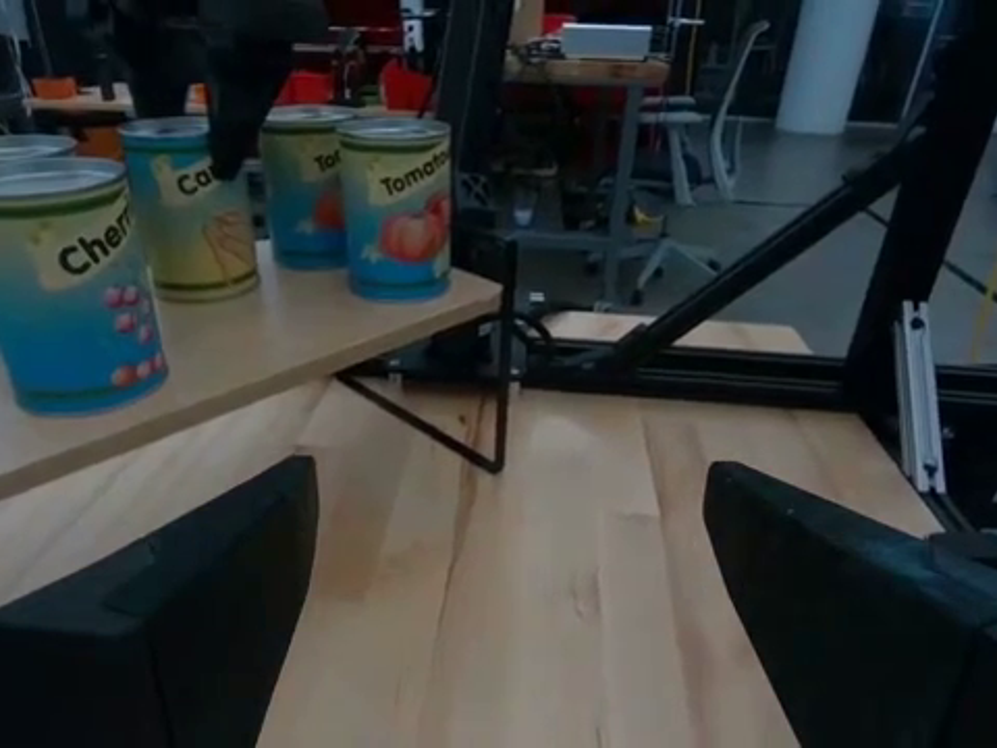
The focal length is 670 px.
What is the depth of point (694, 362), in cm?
63.5
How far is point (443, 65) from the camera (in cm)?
53.3
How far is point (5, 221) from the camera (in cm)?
25.7
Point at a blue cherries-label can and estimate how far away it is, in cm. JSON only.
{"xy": [48, 231], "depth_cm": 26.3}
